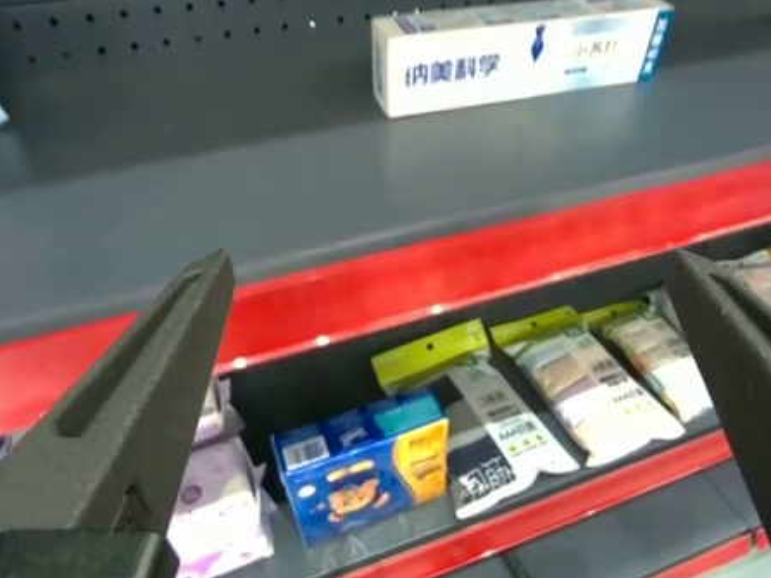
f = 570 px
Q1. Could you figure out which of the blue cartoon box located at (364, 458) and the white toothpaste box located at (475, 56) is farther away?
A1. the blue cartoon box

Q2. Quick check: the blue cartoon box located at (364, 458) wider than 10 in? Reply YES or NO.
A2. NO

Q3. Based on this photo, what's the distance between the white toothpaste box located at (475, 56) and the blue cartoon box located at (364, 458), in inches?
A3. 13.9 in

